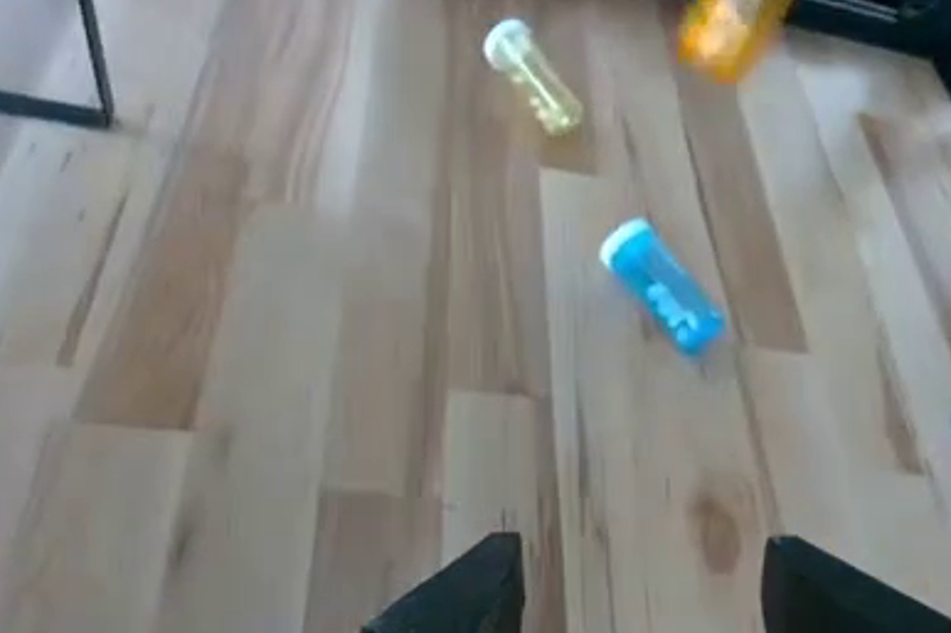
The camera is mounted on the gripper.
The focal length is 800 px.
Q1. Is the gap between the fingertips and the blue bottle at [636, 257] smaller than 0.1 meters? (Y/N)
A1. N

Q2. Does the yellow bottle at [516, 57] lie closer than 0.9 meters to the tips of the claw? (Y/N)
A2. Y

